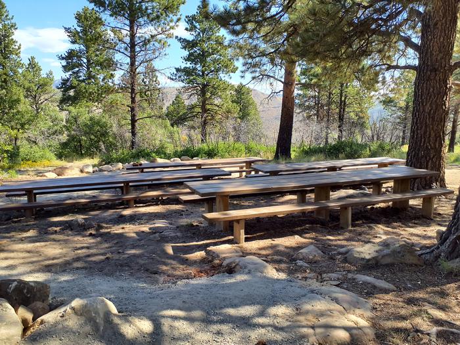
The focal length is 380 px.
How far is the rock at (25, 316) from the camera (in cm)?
225.4
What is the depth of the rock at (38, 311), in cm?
240.4
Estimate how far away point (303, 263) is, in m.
3.666
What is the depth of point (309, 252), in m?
3.883
